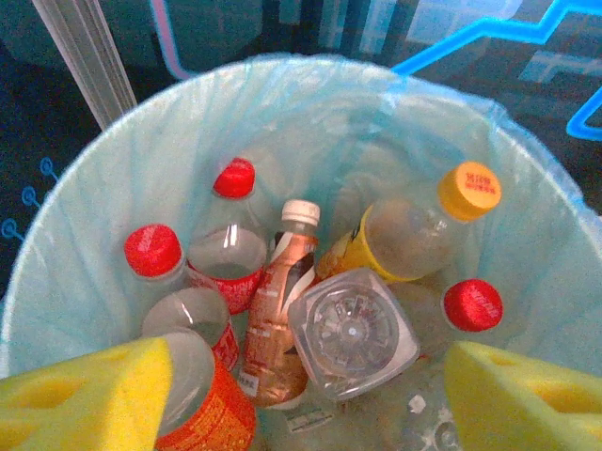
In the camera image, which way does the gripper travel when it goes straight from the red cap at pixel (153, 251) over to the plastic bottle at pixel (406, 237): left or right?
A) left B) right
B) right
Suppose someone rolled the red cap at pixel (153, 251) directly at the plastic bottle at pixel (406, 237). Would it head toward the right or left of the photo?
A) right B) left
A) right
